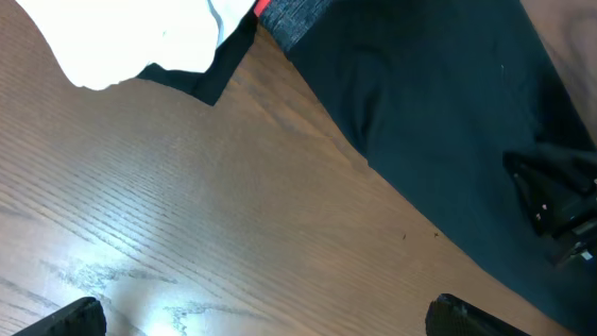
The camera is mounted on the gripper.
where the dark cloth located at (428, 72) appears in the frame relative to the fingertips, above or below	above
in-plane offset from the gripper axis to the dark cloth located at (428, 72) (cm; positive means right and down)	[16.1, -2.8]
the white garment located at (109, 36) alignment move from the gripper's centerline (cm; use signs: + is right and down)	[-11.5, -6.4]
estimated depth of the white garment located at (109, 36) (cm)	24.9
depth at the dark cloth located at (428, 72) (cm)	34.5
